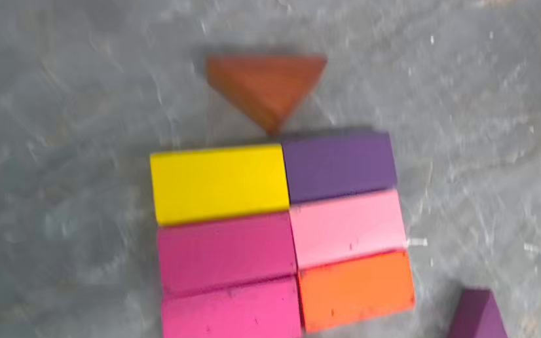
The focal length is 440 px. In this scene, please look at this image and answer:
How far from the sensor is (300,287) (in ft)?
0.72

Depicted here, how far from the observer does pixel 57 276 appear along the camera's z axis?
0.734ft

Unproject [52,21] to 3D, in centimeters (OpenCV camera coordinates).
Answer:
(-9.7, -6.4, 24.8)

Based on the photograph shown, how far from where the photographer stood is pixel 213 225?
0.22m

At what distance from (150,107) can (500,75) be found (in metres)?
0.21

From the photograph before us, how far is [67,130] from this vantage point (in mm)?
238

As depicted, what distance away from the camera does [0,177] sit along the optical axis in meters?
0.23

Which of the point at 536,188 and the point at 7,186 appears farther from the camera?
the point at 536,188

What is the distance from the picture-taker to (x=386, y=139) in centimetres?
23.7

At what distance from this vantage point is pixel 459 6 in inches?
10.94

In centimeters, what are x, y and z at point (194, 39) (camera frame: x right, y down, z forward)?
(-3.6, -6.3, 25.4)

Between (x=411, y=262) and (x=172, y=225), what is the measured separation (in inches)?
5.00

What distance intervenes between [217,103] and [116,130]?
4.8 cm

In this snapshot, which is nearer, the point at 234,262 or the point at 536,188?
the point at 234,262

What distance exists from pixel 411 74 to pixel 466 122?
45mm

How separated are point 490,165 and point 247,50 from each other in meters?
0.16

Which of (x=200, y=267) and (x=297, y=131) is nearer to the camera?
(x=200, y=267)

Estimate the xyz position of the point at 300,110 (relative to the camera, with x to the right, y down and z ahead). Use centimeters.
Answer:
(1.9, -3.0, 25.2)

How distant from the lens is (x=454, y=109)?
0.26 m

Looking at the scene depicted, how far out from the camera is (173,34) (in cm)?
25.3

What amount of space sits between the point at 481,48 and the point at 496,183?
87mm
